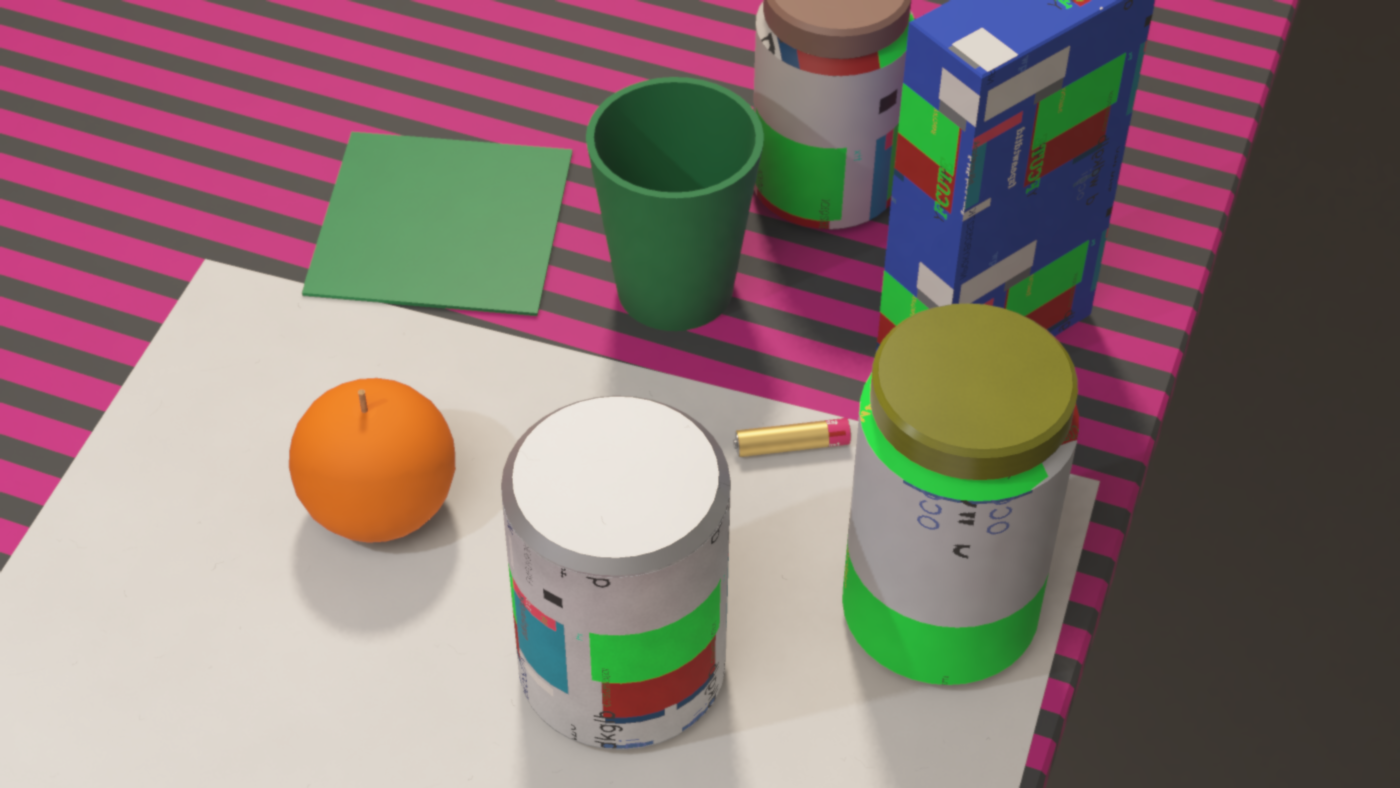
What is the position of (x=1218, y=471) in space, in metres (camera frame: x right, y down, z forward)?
(0.480, 0.072, 2.067)

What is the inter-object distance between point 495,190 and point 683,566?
0.30 meters

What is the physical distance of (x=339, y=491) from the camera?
2.616 feet

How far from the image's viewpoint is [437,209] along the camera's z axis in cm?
94.8

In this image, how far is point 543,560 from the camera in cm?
70.1

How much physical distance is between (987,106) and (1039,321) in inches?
5.84

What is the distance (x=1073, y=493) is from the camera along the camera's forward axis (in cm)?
85.3

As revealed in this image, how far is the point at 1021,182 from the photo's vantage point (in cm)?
80.9

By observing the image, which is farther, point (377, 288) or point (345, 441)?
point (377, 288)

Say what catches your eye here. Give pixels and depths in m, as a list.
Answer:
- jar (958, 491): 0.709 m
- can (618, 569): 0.695 m

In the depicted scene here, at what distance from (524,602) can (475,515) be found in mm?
116

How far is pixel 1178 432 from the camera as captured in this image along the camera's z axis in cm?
209.8

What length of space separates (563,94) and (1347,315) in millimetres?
1388

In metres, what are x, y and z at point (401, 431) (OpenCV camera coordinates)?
(-0.107, 0.013, 0.801)

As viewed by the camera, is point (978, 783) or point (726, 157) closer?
point (978, 783)

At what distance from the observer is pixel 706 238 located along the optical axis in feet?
2.82

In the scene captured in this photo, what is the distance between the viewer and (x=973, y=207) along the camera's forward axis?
79.8 cm
